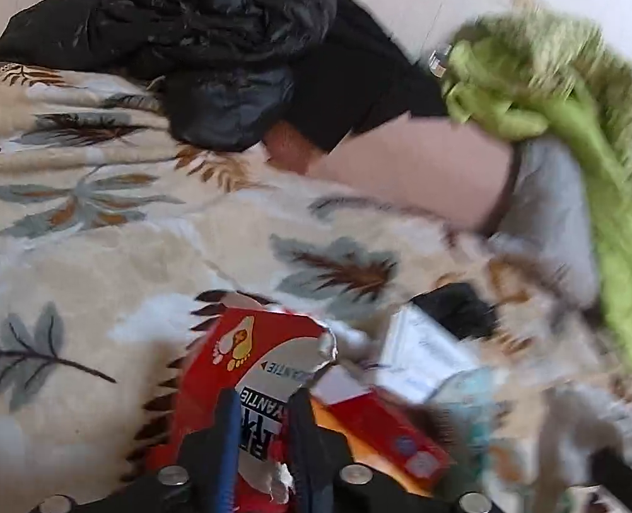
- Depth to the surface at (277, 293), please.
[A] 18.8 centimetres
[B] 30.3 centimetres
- [B]
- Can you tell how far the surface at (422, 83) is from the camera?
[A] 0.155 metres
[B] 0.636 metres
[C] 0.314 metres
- [B]
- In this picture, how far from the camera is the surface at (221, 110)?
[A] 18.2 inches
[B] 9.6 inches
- [A]
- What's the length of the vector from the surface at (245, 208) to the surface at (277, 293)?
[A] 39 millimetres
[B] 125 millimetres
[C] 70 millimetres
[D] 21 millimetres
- [B]
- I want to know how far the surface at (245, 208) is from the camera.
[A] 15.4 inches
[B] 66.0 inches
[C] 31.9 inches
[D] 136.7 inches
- [A]
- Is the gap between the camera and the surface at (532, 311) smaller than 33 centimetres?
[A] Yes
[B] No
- [B]
